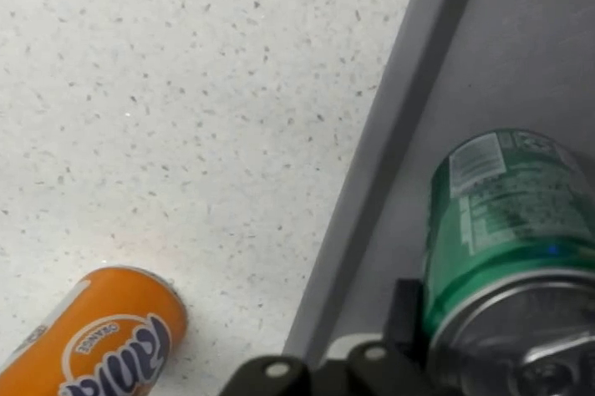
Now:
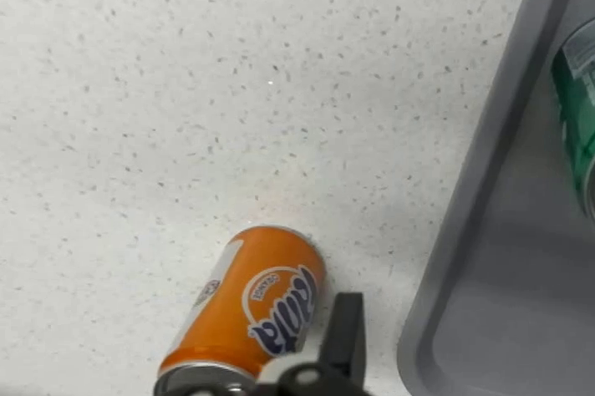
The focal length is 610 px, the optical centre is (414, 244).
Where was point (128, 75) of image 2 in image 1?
out of view
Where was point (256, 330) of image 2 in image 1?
[71, 389]
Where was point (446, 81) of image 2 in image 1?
[319, 130]
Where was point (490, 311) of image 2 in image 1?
hidden
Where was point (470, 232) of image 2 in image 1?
[341, 291]
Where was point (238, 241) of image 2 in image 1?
[86, 282]
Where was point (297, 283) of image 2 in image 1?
[141, 334]
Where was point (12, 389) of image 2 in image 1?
out of view
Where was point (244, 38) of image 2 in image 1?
[99, 64]
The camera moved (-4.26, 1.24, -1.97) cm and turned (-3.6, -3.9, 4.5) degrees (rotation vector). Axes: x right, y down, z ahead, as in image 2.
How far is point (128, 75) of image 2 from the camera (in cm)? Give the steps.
Match in image 1: out of view, so can't triangulate
Depth by eye ~ 28.9 cm
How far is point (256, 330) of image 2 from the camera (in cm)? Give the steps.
Match in image 1: (71, 389)
Lens distortion: small
With the camera's turn undone = (71, 389) rotated by (3.6, 3.9, -4.5) degrees = (138, 368)
Disparity in x = 138 - 256 = -118 px
Pixels from centre = 138 - 414 = -276 px
Depth = (focal length * move right - pixels from centre * move ahead) / disparity = (610 * (-4.26) - (-276) * (-1.97)) / (-118) = (-2598.6 - 543.72) / (-118) = -3142.32 / (-118) = 26.6 cm
